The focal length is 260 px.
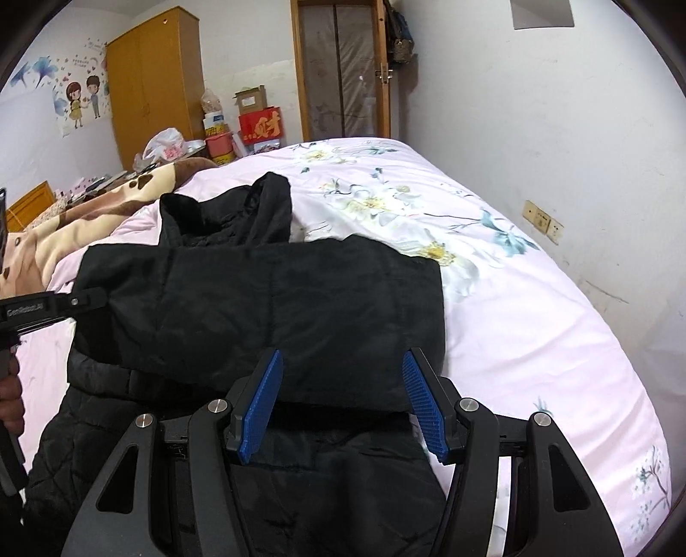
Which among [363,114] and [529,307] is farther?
[363,114]

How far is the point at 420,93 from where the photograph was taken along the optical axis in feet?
5.60

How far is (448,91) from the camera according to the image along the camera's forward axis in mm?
1314

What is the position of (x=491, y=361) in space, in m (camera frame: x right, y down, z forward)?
(0.151, 0.075, 0.229)

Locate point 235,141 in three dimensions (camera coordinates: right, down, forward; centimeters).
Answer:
(-102.1, -140.2, 210.8)

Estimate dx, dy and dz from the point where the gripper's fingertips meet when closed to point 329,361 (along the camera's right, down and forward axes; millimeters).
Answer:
(-10, 15, 50)

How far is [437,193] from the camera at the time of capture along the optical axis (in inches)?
18.34

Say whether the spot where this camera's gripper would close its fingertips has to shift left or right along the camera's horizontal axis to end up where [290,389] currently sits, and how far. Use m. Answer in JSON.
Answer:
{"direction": "left", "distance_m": 0.036}

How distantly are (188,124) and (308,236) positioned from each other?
2128 mm

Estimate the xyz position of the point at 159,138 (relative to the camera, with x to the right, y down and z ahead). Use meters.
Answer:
(-1.335, -1.089, 1.353)

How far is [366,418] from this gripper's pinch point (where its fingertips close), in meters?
0.10

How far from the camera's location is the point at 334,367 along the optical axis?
178 millimetres

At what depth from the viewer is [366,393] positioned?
0.17 metres

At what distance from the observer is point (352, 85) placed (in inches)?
89.65

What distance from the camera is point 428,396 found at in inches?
3.17

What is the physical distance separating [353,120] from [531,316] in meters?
3.01

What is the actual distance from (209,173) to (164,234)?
640 millimetres

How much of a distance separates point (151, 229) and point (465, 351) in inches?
33.90

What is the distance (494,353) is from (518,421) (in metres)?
0.19

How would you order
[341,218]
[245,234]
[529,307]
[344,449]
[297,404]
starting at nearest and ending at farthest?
[344,449], [297,404], [529,307], [245,234], [341,218]

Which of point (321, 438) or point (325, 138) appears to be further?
point (325, 138)

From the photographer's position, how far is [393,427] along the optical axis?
0.19 metres

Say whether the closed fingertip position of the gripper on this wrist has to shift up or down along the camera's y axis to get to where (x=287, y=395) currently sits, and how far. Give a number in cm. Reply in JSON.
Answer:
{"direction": "down", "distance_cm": 3.6}

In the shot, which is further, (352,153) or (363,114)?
(363,114)

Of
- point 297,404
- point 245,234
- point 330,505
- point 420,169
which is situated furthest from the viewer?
point 420,169

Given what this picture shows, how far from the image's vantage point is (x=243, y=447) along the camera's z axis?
61mm

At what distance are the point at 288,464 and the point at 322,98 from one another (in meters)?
3.06
